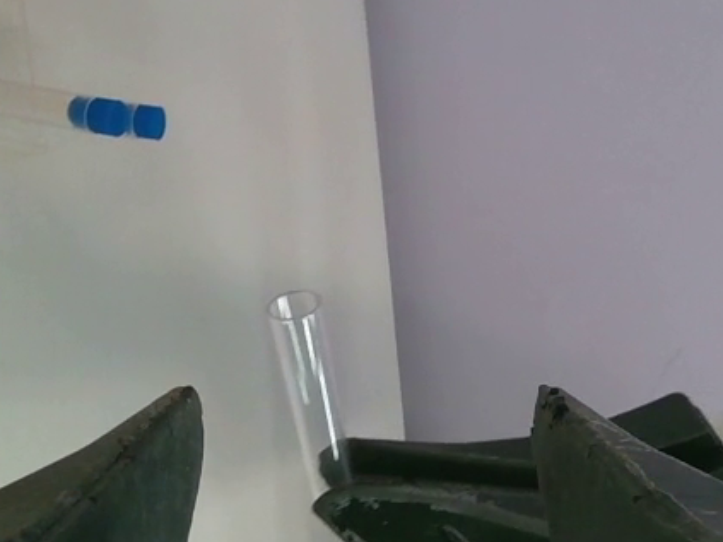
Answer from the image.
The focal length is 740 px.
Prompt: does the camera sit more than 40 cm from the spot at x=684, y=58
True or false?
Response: true

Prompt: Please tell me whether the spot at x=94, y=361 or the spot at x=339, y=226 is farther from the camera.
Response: the spot at x=339, y=226

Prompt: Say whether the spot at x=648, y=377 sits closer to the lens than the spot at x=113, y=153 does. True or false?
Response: false

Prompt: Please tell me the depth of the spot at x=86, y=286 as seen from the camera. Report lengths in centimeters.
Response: around 35.5 cm

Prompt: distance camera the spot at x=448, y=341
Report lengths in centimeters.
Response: around 87.2 cm

